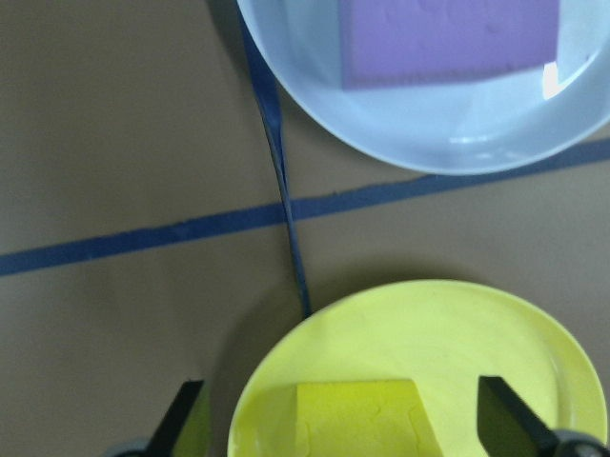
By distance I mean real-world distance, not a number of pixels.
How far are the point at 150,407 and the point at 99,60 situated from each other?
0.175m

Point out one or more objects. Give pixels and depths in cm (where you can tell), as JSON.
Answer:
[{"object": "pale blue plate", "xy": [419, 133], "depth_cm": 20.0}, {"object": "purple block", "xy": [448, 40]}, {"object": "yellow plate", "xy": [496, 332], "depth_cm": 22.4}]

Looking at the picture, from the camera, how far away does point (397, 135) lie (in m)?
0.198

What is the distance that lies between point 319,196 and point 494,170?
0.258ft

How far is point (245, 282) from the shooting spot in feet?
0.723

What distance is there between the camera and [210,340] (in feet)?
0.746

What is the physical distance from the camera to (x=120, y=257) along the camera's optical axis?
21.5 centimetres

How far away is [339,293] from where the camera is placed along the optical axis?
0.735 feet

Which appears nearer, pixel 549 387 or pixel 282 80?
pixel 282 80

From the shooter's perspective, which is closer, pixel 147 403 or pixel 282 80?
pixel 282 80

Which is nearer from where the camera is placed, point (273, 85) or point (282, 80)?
point (282, 80)

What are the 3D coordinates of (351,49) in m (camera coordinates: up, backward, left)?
(0.075, -0.185, -0.018)

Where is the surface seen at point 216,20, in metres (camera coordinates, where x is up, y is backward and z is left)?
(0.090, -0.190, 0.040)

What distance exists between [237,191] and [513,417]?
14.4 centimetres

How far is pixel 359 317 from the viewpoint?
0.218 m

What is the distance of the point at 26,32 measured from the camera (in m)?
0.190

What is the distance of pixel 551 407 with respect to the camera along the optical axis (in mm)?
236

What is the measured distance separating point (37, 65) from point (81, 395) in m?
0.166
